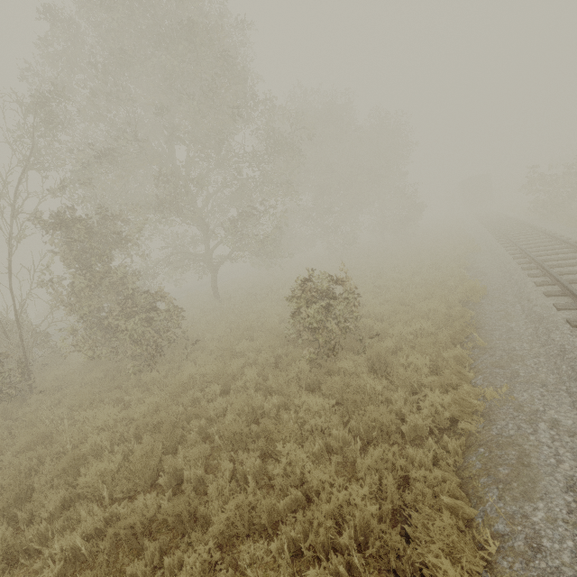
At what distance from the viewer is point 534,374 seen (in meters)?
4.91

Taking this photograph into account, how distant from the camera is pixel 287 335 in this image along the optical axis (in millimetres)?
8906

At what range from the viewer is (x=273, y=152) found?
16.5 m

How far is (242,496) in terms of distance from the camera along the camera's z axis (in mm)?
3705

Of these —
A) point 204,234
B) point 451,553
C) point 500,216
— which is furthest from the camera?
point 500,216

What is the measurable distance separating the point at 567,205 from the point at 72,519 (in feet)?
98.4

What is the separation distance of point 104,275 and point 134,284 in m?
1.11

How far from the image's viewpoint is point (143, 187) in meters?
16.9

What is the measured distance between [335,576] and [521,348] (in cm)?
528

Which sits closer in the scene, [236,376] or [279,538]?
[279,538]

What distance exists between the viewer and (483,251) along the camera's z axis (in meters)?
15.4

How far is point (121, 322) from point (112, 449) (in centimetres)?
406

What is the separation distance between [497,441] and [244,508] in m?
3.47

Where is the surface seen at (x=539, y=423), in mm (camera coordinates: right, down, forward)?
(3412, 1831, 3920)

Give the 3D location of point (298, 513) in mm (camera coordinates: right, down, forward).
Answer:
(133, 2889, 3705)

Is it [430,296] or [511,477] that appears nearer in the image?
[511,477]

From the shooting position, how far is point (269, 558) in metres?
3.46

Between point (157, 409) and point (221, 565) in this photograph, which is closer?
point (221, 565)

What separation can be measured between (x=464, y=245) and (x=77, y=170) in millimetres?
18786

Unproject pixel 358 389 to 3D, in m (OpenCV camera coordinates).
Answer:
(1.41, 2.03, 5.82)

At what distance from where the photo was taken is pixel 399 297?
11.0 m

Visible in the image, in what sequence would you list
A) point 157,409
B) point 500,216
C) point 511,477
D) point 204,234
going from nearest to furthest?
point 511,477 → point 157,409 → point 204,234 → point 500,216

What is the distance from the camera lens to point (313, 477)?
154 inches
